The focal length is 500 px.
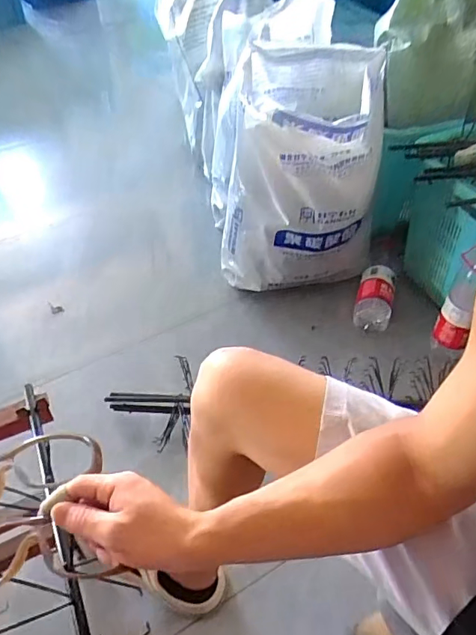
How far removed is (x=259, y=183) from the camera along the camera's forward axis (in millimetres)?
1036

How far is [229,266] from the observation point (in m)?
1.28

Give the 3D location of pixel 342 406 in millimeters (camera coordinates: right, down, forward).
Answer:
(104, 89, 500)

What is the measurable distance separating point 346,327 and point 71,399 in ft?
2.21

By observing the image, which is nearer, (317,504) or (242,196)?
(317,504)

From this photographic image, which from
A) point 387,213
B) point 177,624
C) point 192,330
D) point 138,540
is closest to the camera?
point 138,540

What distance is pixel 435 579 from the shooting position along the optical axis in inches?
18.68

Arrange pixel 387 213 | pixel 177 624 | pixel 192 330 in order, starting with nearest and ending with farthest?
pixel 177 624 → pixel 192 330 → pixel 387 213

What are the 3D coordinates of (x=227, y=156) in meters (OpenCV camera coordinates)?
(-0.030, -0.477, 1.477)

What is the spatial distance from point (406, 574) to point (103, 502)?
0.30 meters

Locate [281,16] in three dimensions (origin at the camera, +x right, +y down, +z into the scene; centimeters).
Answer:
(10.7, -74.8, 124.3)

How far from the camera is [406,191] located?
52.25 inches

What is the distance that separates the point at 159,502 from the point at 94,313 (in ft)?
3.35

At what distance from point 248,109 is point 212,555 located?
33.42 inches

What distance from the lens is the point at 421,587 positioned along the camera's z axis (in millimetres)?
475

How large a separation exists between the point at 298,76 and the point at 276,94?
0.07 m

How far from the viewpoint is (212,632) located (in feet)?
2.52

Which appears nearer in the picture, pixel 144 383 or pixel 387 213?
pixel 144 383

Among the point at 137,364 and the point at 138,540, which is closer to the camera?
the point at 138,540

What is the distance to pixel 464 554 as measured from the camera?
477 millimetres

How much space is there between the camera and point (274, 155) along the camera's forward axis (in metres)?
0.99

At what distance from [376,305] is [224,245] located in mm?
401

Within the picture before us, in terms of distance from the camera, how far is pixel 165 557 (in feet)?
1.27
